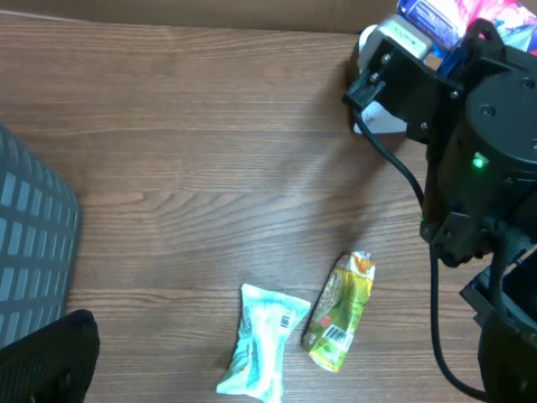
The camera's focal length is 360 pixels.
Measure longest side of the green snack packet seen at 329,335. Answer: Approx. 135 millimeters
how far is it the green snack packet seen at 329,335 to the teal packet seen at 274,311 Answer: Approx. 70 millimeters
